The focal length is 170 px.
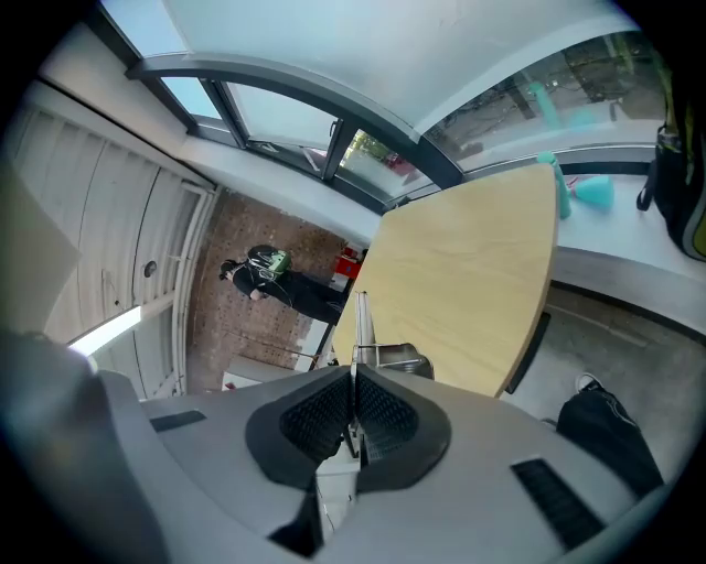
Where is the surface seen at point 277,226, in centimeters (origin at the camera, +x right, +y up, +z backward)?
(-120.8, 87.6, -242.9)

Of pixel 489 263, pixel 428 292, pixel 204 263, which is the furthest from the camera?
pixel 204 263

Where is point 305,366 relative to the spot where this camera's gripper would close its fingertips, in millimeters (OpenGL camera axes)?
(-964, -1624, -2924)

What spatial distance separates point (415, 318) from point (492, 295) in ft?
0.523

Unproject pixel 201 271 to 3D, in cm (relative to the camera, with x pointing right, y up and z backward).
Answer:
(-251.9, 16.9, -218.6)

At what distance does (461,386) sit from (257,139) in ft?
6.456

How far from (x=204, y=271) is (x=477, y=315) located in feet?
10.879

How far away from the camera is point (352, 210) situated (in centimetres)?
157.9

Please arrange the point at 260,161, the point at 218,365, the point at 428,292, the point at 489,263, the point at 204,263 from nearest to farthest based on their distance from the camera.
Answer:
the point at 489,263, the point at 428,292, the point at 260,161, the point at 204,263, the point at 218,365

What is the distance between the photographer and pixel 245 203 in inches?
87.13

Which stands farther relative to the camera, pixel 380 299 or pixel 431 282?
pixel 380 299

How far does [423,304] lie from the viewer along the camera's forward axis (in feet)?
1.066

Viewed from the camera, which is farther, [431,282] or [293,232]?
[293,232]

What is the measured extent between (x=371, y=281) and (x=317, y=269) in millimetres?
2266

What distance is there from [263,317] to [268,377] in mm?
1047

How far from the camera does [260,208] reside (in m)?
2.301

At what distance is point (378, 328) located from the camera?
0.436 m

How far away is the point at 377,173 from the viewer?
1251 mm

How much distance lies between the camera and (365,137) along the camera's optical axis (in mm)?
844

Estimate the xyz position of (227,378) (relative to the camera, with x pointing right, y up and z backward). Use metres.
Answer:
(-2.021, -1.551, -2.074)

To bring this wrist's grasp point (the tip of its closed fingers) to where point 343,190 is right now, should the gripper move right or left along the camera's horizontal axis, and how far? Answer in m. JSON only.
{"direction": "left", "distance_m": 0.094}

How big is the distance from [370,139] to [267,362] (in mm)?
3582

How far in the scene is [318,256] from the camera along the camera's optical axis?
2.695m

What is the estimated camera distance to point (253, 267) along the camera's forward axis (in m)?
1.541

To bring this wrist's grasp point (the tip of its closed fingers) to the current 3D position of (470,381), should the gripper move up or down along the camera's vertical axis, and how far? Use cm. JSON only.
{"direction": "down", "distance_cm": 8.4}

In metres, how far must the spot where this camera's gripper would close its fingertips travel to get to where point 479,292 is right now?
0.232

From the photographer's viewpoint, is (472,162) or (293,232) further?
(293,232)
